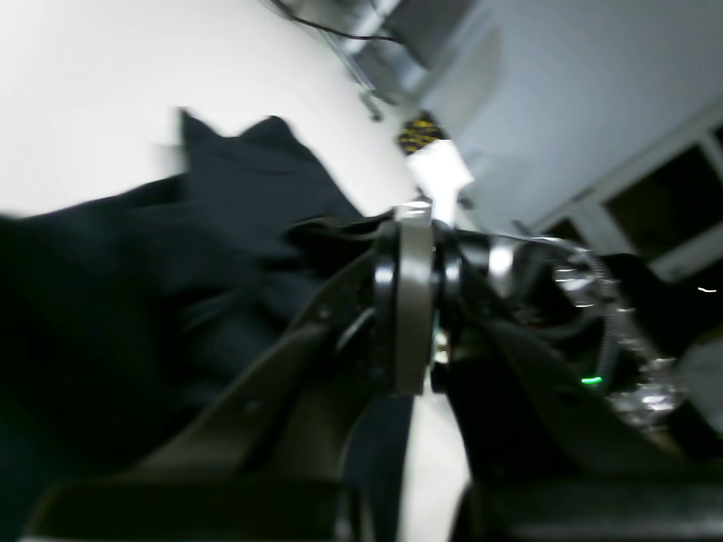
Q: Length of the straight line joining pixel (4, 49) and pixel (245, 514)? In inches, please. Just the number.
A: 15.9
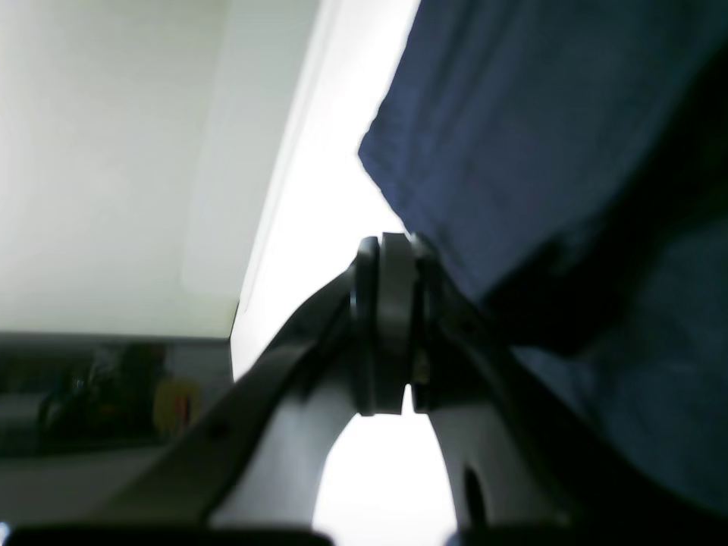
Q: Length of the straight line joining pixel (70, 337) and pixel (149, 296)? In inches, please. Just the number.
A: 5.8
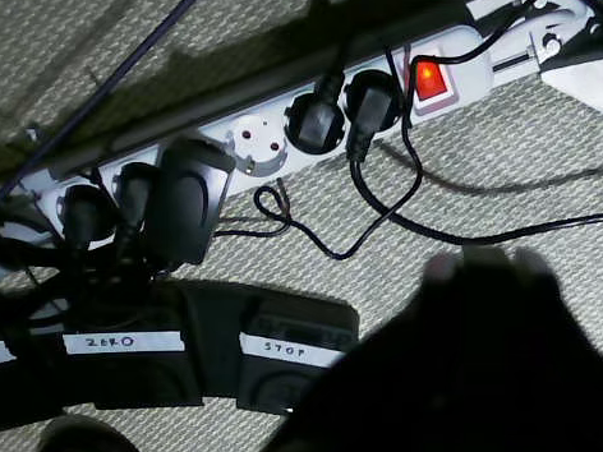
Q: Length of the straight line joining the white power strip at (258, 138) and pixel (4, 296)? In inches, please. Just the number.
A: 8.6
